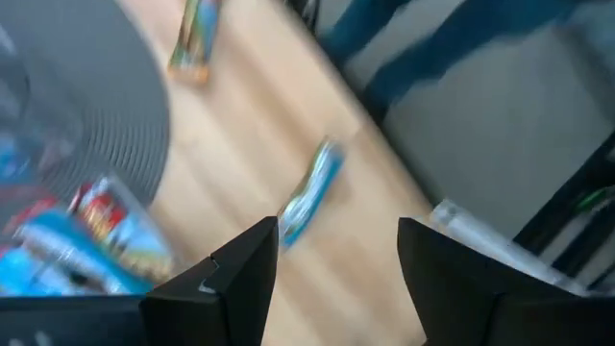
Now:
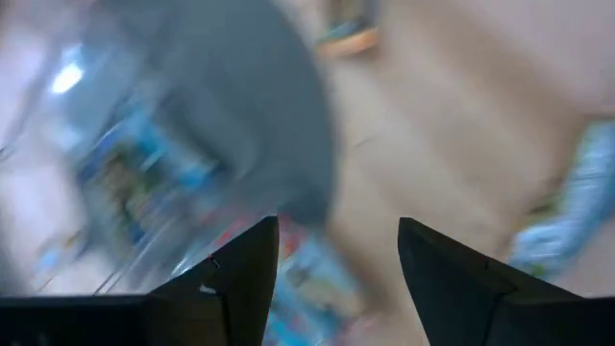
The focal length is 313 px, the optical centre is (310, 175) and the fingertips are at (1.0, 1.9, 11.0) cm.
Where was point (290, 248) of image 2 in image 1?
[111, 223]
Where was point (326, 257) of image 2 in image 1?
[145, 232]
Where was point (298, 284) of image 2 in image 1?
[117, 253]
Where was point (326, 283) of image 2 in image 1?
[143, 252]
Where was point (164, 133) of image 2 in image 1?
out of view
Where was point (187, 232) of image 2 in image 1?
out of view
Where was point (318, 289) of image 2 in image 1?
[136, 257]
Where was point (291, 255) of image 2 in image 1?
[112, 229]
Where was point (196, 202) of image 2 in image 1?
out of view
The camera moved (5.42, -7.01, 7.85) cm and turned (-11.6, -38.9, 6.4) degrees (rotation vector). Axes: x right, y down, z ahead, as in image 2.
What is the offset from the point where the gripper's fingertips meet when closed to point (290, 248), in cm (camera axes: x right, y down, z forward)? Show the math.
Match in image 1: (111, 223)
Lens distortion: small
Corrected for the turn = (111, 223) rotated by (11.6, 38.9, -6.4) degrees = (348, 162)
Parallax in y = 162 − 248 = -86 px
Pixels from centre = 162 − 175 = -13 px
Depth = (focal length × move down − pixels from centre × move ahead) ÷ parallax = (313 × (-7.01) − (-13) × 7.85) ÷ (-86) = (-2194.13 − (-102.05)) ÷ (-86) = -2092.08 ÷ (-86) = 24.3 cm
Right of the camera = (x − centre x) × depth ÷ focal length = (290 − 310) × 24.3 ÷ 313 = -1.6 cm
Down from the camera = (y − centre y) × depth ÷ focal length = (248 − 175) × 24.3 ÷ 313 = 5.7 cm
From the fingertips = (right, down, depth) − fingertips = (-1.6, 5.7, 24.3) − (1.0, 1.9, 11.0) = (-2.6, 3.8, 13.3) cm
Would the fingertips close on that exact spot? no
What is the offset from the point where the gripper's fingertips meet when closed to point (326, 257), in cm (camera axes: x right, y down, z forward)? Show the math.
Match in image 1: (145, 232)
Lens distortion: small
Corrected for the turn = (145, 232) rotated by (11.6, 38.9, -6.4) degrees = (375, 168)
Parallax in y = 168 − 257 = -89 px
Pixels from centre = 168 − 175 = -7 px
Depth = (focal length × move down − pixels from centre × move ahead) ÷ parallax = (313 × (-7.01) − (-7) × 7.85) ÷ (-89) = (-2194.13 − (-54.95)) ÷ (-89) = -2139.18 ÷ (-89) = 24.0 cm
Right of the camera = (x − centre x) × depth ÷ focal length = (326 − 310) × 24.0 ÷ 313 = 1.2 cm
Down from the camera = (y − centre y) × depth ÷ focal length = (257 − 175) × 24.0 ÷ 313 = 6.3 cm
From the fingertips = (right, down, depth) − fingertips = (1.2, 6.3, 24.0) − (1.0, 1.9, 11.0) = (0.2, 4.4, 13.0) cm
Would the fingertips close on that exact spot? no
